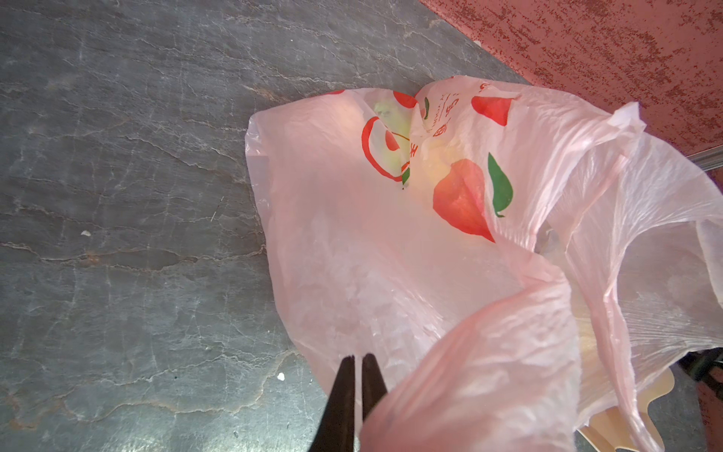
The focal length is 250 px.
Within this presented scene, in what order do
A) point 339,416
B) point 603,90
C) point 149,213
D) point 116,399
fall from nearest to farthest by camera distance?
1. point 339,416
2. point 116,399
3. point 149,213
4. point 603,90

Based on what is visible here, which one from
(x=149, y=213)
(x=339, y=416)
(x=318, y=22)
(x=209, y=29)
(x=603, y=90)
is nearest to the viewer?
(x=339, y=416)

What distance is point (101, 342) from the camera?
18.8 cm

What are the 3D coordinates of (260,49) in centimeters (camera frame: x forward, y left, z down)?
(29.7, 11.5, -19.1)

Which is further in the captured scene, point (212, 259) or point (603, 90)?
point (603, 90)

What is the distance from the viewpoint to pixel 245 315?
0.747 ft

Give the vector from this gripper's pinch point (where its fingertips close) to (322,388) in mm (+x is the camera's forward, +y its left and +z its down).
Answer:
(141, 33, 91)

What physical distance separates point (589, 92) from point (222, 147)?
71.3 cm

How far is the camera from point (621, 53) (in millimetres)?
462

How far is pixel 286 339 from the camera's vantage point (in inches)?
9.28

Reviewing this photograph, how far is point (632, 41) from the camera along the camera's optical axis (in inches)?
17.46

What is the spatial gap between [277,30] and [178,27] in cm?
10.5

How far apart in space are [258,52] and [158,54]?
97 mm

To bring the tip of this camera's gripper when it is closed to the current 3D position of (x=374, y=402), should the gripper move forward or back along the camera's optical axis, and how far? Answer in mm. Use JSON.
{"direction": "back", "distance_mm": 22}

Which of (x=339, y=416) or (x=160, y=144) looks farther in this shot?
(x=160, y=144)

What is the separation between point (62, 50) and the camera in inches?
8.74

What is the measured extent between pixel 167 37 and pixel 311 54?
0.153 metres

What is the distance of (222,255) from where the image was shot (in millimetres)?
232

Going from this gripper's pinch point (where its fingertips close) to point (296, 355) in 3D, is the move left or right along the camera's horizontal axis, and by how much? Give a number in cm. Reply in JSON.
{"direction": "left", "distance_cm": 5.7}

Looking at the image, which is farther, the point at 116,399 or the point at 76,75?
the point at 76,75

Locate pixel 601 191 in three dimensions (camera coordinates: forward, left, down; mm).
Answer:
(150, -144, -18)

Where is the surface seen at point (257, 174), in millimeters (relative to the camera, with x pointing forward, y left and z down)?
(257, 102, -47)

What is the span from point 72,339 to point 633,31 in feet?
2.673

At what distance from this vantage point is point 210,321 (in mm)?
217

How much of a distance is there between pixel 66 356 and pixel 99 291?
0.043m

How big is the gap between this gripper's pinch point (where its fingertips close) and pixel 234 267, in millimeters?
180

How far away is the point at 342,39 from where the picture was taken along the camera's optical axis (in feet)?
1.146
